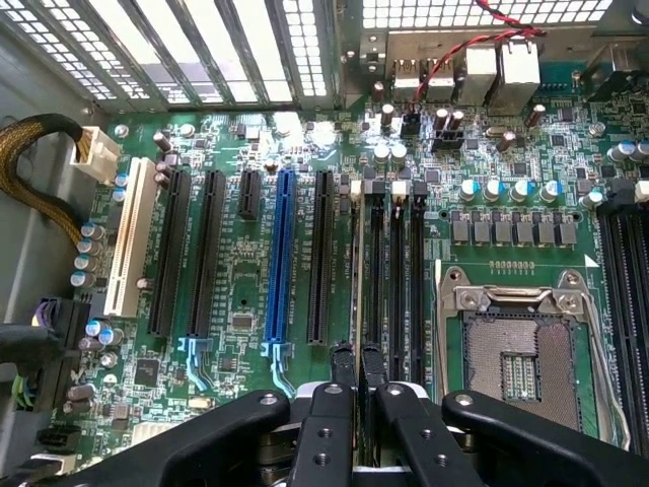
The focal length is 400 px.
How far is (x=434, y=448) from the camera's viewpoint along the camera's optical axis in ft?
0.265

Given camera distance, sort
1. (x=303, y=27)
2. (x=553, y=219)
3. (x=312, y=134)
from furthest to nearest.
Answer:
1. (x=312, y=134)
2. (x=553, y=219)
3. (x=303, y=27)

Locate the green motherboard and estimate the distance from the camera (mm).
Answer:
[244,304], 205 mm

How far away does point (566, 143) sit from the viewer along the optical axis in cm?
20.9

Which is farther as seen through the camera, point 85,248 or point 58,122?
point 85,248

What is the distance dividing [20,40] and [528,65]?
0.242m

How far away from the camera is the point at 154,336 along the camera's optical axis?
197 mm

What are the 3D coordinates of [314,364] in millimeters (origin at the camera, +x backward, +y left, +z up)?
(-194, 4, -57)

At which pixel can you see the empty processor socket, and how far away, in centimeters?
(518, 360), 18.3 centimeters

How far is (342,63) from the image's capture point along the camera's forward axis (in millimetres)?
207

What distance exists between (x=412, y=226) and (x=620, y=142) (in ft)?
0.373

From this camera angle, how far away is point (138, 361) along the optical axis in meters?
0.202

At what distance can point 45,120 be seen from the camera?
0.564 ft

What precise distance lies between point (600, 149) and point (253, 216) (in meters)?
0.186

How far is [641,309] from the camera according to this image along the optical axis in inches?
7.19

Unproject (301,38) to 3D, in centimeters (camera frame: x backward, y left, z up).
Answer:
(-17.6, 1.0, 9.3)

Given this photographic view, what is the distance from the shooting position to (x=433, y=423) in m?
0.092

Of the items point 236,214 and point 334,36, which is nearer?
point 334,36

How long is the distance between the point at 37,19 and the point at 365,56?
0.151 m

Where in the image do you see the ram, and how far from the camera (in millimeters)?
(356, 274), 201 millimeters
